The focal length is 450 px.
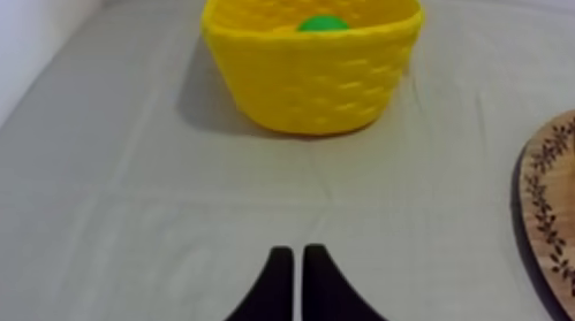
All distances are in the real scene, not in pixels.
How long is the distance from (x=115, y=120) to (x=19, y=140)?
13.2cm

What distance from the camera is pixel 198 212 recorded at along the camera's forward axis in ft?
1.230

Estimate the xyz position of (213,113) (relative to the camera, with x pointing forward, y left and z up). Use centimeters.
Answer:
(46.8, 7.8, 5.0)

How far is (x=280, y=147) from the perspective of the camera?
42.6 centimetres

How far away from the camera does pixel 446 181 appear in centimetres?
38.0

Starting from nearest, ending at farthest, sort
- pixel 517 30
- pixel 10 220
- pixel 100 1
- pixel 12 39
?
pixel 10 220, pixel 12 39, pixel 517 30, pixel 100 1

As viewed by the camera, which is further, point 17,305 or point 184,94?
point 184,94

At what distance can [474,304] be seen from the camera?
289 mm

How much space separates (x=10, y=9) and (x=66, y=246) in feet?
1.136

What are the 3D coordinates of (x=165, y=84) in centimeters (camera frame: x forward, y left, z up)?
(51.3, 14.5, 9.1)

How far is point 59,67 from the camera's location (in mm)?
573

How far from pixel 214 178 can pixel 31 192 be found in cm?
19.7

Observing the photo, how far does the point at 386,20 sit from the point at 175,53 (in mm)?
274

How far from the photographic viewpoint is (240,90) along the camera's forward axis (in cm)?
39.6

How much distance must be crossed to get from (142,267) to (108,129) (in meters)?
0.190

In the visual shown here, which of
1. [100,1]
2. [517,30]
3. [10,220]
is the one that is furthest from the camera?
[100,1]

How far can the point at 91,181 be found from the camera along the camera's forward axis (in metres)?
0.407

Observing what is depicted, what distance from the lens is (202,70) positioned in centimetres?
52.7

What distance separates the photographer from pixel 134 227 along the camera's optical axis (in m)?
0.366

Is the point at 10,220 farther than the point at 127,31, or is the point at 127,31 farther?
the point at 127,31

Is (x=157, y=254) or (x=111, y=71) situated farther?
(x=111, y=71)

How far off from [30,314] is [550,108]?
0.560 m

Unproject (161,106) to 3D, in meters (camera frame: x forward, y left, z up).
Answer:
(0.482, 0.140, 0.061)
